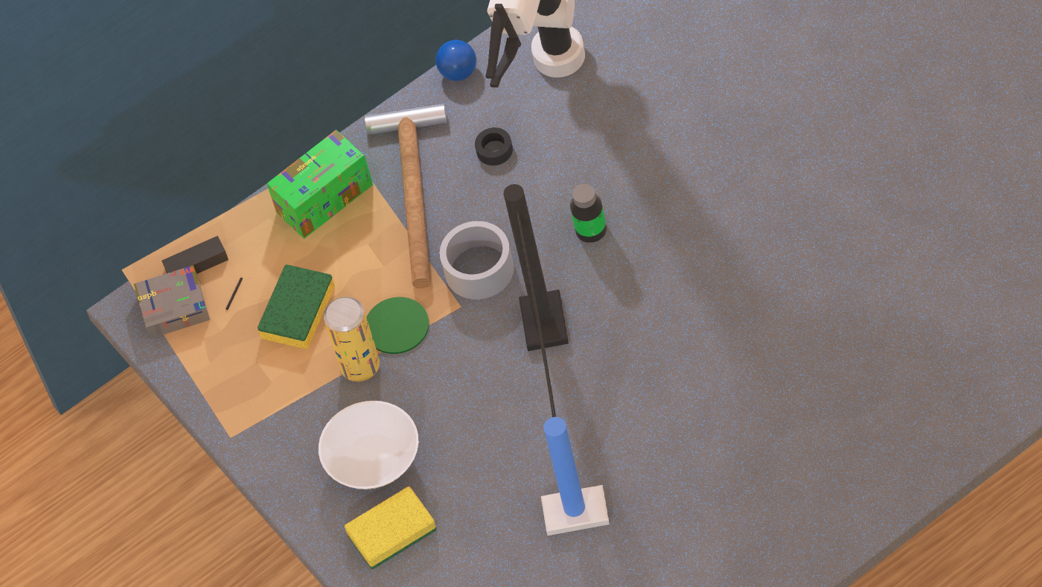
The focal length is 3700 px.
the box at pixel column 171, row 302 depth estimate = 16.2ft
farthest of the coaster at pixel column 397, row 325 and pixel column 113, row 355 = pixel column 113, row 355
the bowl at pixel column 368, row 445 observed depth = 15.8ft
the bowl at pixel column 368, row 445 to the box at pixel column 171, row 302 straight line = 1.2ft
